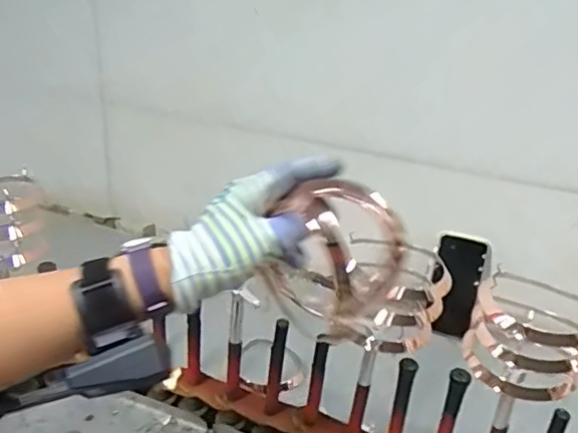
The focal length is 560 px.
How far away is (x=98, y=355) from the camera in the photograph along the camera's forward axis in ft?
1.329

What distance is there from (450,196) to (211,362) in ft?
1.533

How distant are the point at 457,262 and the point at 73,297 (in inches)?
26.83

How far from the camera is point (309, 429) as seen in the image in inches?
27.71

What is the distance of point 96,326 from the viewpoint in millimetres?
410

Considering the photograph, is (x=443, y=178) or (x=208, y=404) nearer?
(x=208, y=404)

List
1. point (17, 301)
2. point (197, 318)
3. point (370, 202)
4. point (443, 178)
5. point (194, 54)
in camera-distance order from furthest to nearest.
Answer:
point (194, 54) > point (443, 178) > point (197, 318) > point (370, 202) > point (17, 301)

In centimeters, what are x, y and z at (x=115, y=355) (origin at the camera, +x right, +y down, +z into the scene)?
(-12.3, 9.9, 40.2)

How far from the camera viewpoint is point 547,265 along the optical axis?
2.938 ft

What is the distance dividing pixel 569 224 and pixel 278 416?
0.534 m

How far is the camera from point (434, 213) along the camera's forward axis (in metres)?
0.948

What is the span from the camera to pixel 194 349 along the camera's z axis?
74.2 cm

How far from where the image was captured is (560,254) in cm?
88.3

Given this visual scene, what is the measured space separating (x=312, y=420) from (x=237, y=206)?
15.36 inches

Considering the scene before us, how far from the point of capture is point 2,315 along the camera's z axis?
388mm

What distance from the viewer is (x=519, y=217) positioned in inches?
35.20

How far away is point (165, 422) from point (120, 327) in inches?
14.39

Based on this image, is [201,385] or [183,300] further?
[201,385]

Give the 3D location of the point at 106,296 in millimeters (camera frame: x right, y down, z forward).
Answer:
(-131, 57, 409)

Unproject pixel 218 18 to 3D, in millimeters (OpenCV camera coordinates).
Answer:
(-151, -422, 1204)

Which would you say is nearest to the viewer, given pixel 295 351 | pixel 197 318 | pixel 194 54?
pixel 197 318

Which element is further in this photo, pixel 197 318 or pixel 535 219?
pixel 535 219

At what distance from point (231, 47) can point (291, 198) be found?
2.971 ft
